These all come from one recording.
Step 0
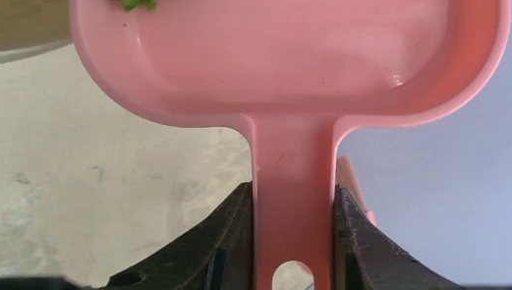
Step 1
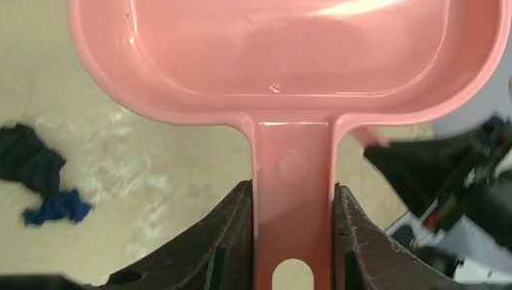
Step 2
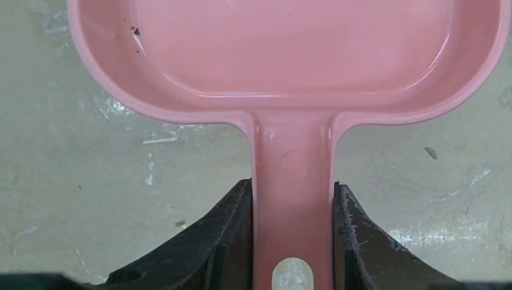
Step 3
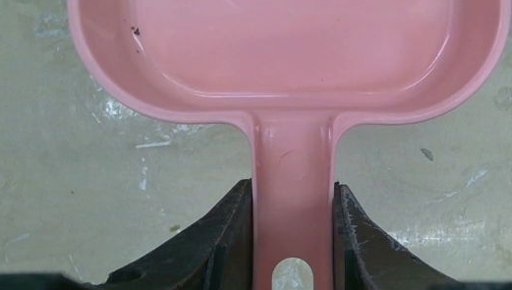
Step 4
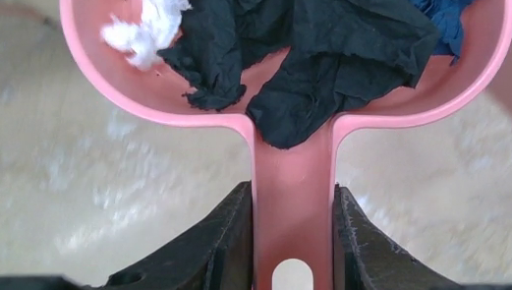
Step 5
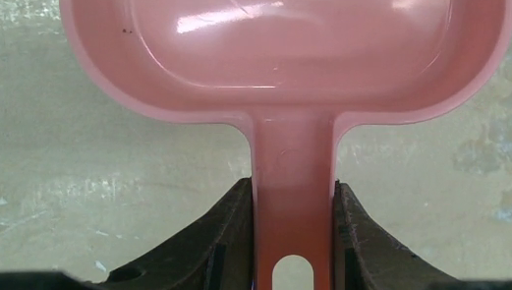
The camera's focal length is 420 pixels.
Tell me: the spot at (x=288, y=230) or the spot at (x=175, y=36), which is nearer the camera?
The spot at (x=288, y=230)
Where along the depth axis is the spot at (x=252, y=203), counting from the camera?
5 in
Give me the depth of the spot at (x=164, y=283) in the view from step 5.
3 in
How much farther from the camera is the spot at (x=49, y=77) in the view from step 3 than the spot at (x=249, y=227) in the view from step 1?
9 in
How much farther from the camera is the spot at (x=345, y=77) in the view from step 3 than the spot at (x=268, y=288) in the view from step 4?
1 in
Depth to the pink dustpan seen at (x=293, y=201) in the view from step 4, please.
5 in
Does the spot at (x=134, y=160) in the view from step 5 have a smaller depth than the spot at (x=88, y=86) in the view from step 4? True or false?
True
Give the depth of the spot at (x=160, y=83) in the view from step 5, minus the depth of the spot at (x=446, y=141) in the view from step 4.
-13 in
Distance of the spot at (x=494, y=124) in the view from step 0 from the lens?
25 in
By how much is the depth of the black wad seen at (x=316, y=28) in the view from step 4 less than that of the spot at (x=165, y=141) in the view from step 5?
4 in
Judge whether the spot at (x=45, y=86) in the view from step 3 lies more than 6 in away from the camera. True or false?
True
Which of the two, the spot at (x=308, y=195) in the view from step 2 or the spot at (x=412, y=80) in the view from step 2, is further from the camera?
The spot at (x=412, y=80) in the view from step 2
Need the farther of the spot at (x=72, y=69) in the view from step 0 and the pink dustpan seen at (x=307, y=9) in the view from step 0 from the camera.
The spot at (x=72, y=69) in the view from step 0
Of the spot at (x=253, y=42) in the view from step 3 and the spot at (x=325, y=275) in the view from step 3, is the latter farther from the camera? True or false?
False
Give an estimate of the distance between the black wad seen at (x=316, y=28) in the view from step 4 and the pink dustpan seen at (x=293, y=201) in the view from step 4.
2 in
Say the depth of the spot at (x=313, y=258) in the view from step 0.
5 in
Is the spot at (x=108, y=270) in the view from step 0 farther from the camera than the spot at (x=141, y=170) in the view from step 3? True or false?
True
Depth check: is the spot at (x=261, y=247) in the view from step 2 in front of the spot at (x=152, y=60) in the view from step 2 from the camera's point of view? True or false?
True
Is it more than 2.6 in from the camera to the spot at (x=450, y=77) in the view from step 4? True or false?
True
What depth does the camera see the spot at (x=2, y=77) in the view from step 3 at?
14 in
